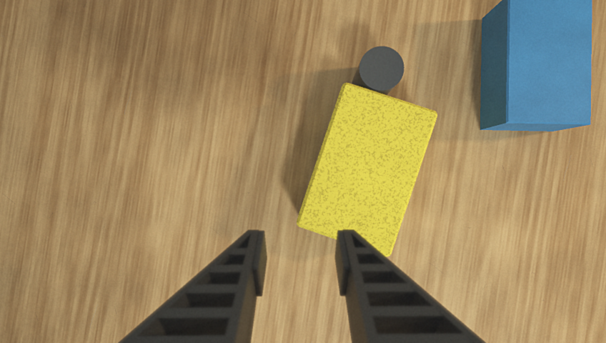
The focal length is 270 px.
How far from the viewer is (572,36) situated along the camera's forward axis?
165 mm

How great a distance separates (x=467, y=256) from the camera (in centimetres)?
19.2

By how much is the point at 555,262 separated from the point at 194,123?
0.282 metres

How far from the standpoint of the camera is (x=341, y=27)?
19.7 centimetres

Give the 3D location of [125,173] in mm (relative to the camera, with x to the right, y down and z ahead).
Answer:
(-135, 1, 201)

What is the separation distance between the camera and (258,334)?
196mm

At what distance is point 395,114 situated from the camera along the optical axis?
164mm

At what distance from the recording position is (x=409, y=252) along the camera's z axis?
7.62 inches

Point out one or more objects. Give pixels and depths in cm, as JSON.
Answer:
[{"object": "cylinder", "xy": [379, 70], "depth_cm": 16.6}, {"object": "sponge", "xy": [366, 166], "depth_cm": 16.4}, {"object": "block", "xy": [536, 66], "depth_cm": 16.6}]

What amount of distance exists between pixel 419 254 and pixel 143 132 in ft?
0.735

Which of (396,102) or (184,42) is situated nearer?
(396,102)

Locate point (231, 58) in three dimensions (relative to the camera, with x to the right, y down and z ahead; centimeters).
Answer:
(-5.4, -8.5, 20.0)

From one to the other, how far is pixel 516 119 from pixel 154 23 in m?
0.262

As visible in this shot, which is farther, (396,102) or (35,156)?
(35,156)

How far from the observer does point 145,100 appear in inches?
7.93

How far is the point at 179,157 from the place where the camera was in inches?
7.87

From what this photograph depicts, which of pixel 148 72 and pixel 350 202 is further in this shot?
pixel 148 72

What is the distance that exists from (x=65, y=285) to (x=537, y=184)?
1.174 ft
